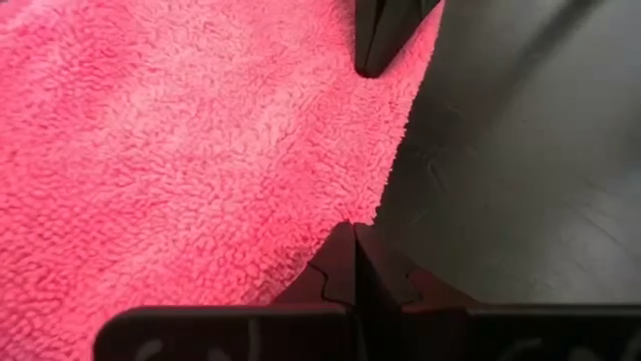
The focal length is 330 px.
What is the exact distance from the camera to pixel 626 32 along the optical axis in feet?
0.679

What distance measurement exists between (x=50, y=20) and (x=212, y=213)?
0.301 ft

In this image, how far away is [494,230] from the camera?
0.410 feet

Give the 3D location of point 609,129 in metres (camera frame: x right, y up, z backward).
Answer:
(0.144, 0.027, -0.161)

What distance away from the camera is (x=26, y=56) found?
0.355ft

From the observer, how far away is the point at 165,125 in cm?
11.1

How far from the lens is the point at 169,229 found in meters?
0.100

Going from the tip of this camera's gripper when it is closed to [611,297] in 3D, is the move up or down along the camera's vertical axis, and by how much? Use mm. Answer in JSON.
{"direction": "down", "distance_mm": 24}

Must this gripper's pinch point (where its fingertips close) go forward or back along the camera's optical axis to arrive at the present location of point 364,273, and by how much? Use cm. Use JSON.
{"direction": "back", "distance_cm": 2.6}

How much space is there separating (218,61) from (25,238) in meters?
0.083

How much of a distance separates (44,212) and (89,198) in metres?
0.012

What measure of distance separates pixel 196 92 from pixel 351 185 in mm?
65

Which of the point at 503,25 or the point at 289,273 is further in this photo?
the point at 503,25

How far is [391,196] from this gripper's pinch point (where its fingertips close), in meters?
0.023

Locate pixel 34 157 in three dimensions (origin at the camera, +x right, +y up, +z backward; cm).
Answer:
(-8.9, 0.8, -9.9)

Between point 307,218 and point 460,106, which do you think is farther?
point 460,106

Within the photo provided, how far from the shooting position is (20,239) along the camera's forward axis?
0.301ft

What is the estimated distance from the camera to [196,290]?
0.096 m

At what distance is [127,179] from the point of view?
103mm

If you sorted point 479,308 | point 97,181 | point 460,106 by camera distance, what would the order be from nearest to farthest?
point 479,308 → point 97,181 → point 460,106

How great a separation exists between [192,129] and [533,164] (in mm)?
142

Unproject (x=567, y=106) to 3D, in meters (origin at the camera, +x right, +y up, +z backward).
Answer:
(0.124, 0.039, -0.163)

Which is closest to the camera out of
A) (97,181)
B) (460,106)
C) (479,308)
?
(479,308)

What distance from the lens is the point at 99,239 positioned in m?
0.096

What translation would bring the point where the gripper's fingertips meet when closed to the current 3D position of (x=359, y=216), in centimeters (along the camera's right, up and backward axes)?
(0.2, 0.8, -0.3)

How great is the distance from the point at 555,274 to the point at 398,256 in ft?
0.278

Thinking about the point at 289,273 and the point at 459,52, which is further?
the point at 459,52
